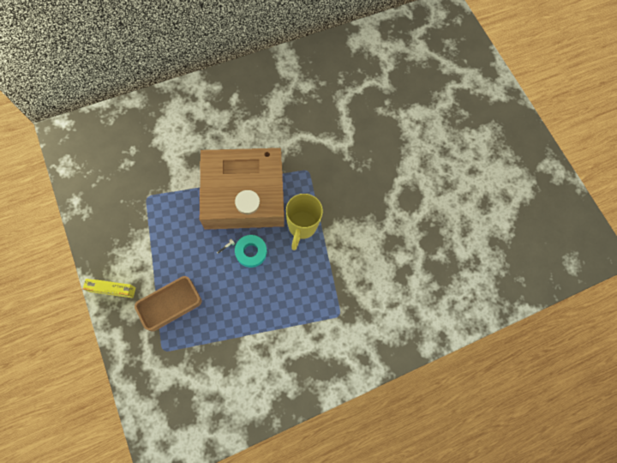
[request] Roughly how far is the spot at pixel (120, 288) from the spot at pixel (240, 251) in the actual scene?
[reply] 10.0 in.
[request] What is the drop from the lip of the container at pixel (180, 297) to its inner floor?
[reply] 0.9 in.
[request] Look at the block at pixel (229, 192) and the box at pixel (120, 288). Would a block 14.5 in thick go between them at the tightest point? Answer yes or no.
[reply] No.
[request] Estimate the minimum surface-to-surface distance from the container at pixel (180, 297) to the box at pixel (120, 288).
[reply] 0.8 in.
